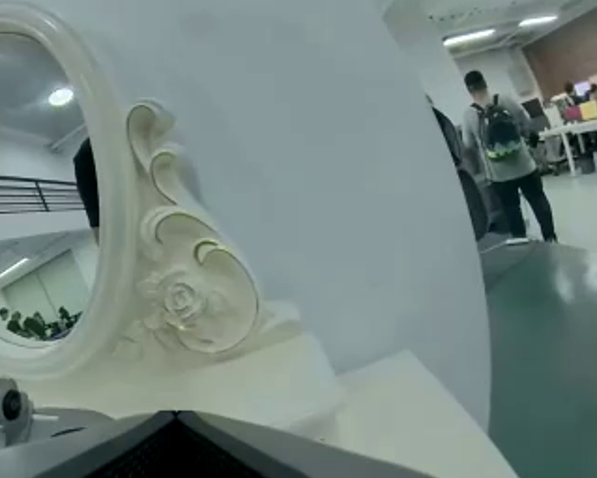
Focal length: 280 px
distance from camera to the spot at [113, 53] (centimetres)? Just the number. 31.2
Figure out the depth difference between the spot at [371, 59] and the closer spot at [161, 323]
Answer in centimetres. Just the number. 8.3
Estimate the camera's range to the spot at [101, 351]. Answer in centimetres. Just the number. 28.8
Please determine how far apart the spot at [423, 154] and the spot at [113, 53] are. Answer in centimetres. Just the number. 45.1
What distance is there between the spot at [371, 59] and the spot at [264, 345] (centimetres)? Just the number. 40.3
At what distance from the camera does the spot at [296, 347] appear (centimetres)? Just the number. 31.3
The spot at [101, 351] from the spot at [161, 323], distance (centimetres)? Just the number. 10.1
